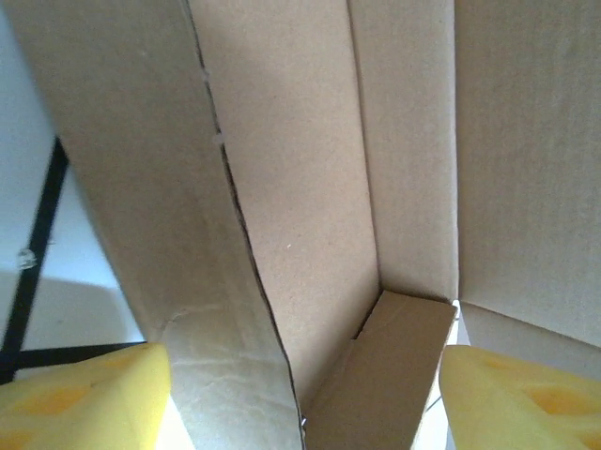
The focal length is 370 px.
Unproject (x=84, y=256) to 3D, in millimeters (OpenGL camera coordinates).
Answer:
(-51, -7, -88)

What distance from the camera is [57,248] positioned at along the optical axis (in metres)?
0.08

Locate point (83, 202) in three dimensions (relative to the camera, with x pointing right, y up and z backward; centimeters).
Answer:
(-5.1, 0.6, -8.7)

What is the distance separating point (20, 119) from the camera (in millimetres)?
75

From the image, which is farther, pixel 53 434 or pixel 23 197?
pixel 23 197

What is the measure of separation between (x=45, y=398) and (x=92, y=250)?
0.03m

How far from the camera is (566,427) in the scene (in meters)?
0.06

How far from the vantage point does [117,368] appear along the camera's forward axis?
3.02 inches

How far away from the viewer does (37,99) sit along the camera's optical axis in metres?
0.08

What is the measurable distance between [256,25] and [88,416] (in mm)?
125

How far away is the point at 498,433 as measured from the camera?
0.07 metres

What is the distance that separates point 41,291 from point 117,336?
23 millimetres

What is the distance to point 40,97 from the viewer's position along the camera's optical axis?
78 mm

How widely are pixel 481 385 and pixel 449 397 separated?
1.8cm

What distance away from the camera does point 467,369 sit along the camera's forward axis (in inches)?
3.18

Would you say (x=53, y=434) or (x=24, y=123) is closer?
(x=53, y=434)

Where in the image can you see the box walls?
[310,187]
